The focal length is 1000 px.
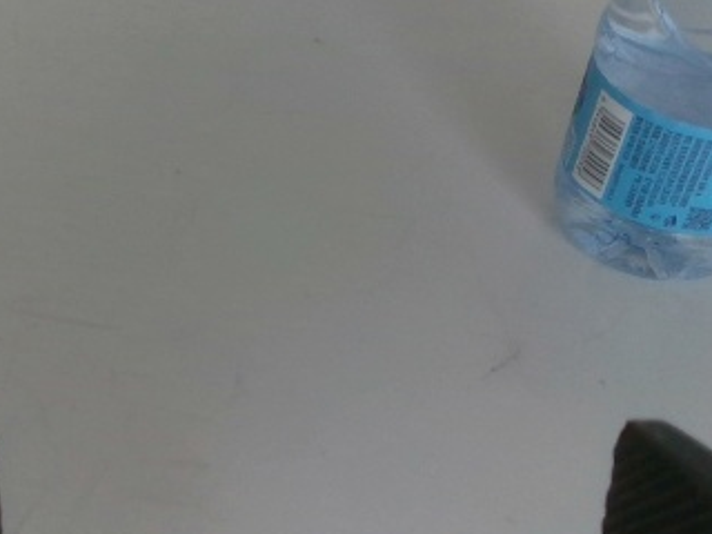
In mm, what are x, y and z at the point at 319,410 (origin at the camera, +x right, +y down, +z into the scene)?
(-10, 38, 272)

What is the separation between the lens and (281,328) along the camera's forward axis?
29.2 centimetres

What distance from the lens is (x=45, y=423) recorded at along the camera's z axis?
10.06 inches

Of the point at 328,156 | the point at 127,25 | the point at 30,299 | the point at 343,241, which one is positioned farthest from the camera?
the point at 127,25

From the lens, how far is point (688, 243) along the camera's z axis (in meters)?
0.316

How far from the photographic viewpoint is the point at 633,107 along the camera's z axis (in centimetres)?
29.4

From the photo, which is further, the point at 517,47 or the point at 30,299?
the point at 517,47

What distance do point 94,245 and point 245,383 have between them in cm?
7.1

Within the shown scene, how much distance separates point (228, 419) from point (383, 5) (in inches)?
9.58

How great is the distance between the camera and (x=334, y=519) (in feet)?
0.816

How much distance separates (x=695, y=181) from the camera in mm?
299

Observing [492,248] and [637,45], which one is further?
[492,248]

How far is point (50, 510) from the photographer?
0.238 meters

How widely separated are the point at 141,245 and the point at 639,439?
0.219m

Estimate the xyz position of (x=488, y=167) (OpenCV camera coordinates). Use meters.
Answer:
(0.047, -0.036, 0.365)

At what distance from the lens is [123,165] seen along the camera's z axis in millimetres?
337

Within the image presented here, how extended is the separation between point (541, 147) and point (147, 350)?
174 millimetres
